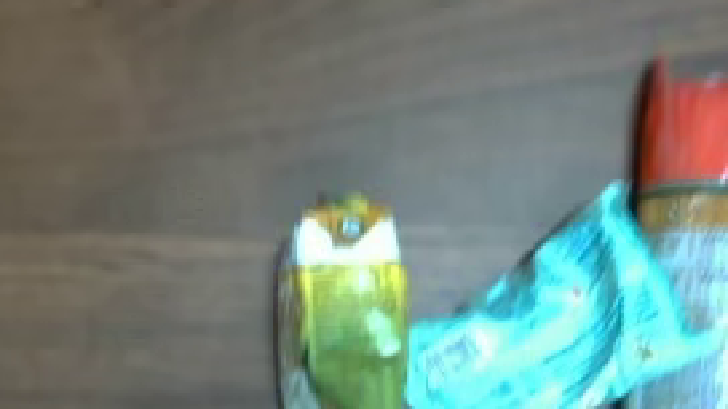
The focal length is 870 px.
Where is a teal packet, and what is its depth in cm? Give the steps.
Location: (574, 330)
Edge pixels: (501, 279), (592, 408)
Span in pixels = sqrt((592 - 501)^2 + (408 - 279)^2) = 158 px
Real span ≈ 6.8 cm
Distance from the camera = focal length * real span / span in pixels = 870 * 6.8 / 158 = 37.4 cm
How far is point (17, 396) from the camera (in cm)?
39.8
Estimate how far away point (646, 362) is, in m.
0.346
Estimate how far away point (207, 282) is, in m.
0.400
